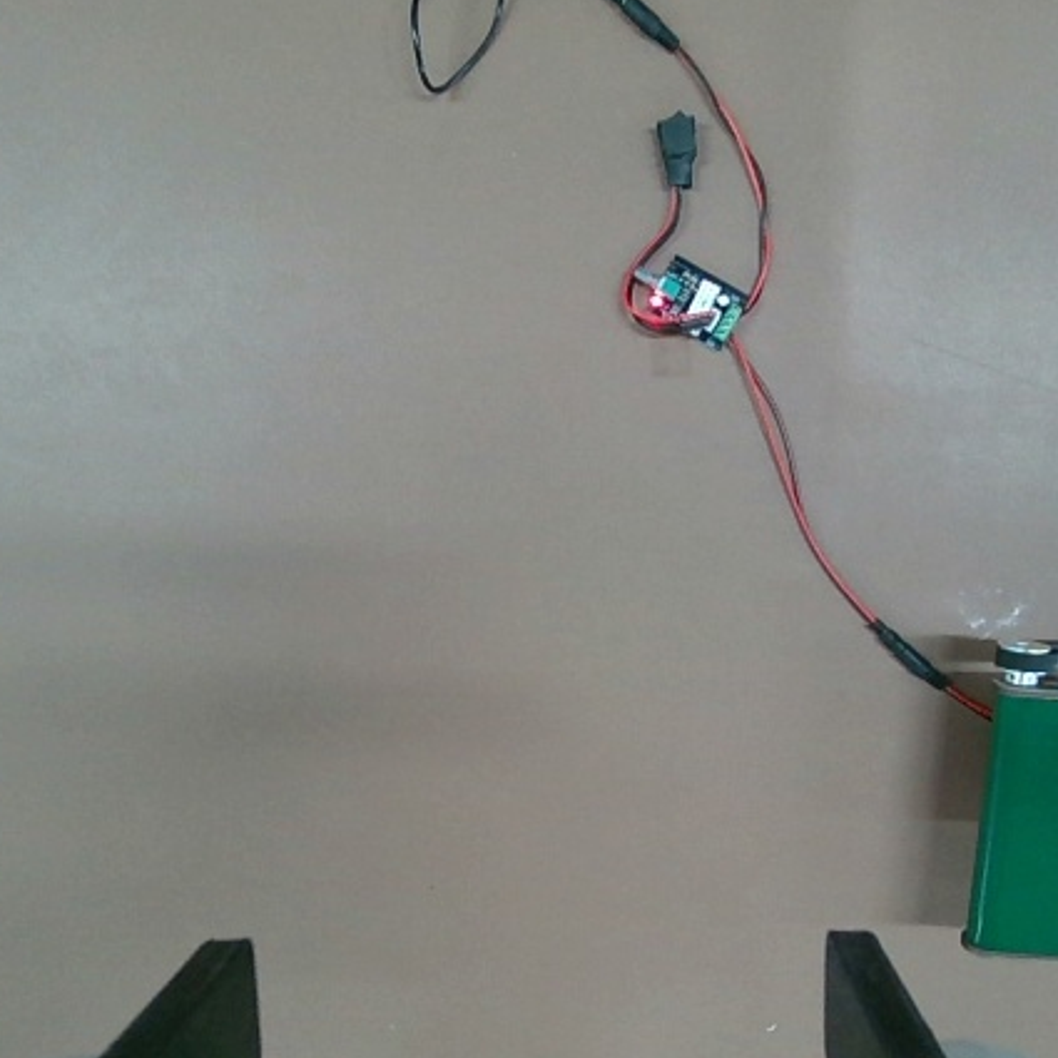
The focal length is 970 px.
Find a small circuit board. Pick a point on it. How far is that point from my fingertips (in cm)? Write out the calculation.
Where the fingertips would meet: at (547, 957), depth ≈ 16.4 cm
Small circuit board: at (690, 294), depth ≈ 54.4 cm
Forward = object depth - fingertip depth = 54.4 - 16.4 = 38.0 cm
Right of the fingertips ≈ 5.7 cm
Down from the fingertips ≈ -23.1 cm
Total distance = √(forward² + right² + down²) = √(38.0² + 5.7² + (-23.1)²) = 44.8 cm
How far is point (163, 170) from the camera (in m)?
0.548
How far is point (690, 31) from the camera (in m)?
0.528
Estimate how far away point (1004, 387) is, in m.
0.558
